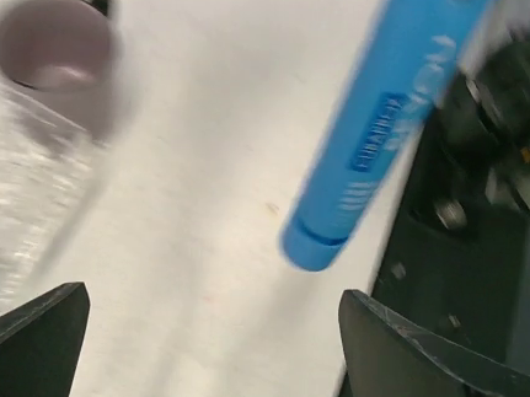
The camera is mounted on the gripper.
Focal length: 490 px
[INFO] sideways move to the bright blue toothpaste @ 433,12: right by 0.063m
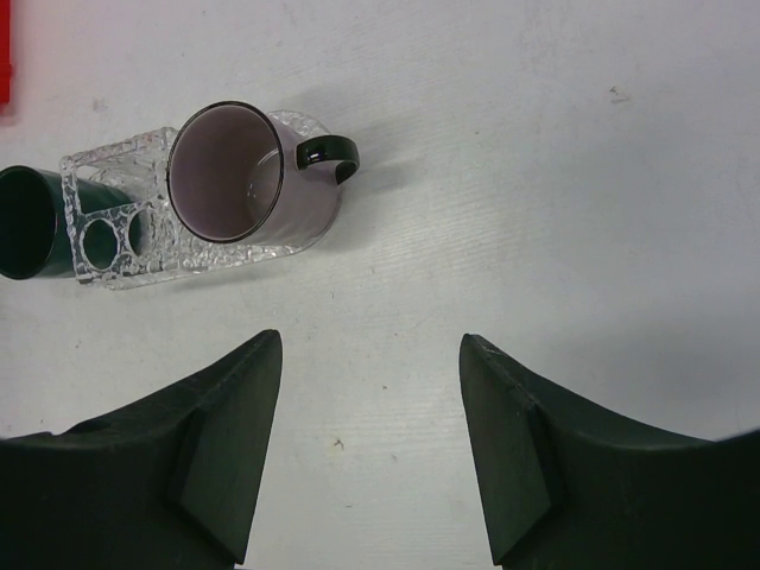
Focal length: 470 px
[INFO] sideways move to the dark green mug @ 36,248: left by 0.293m
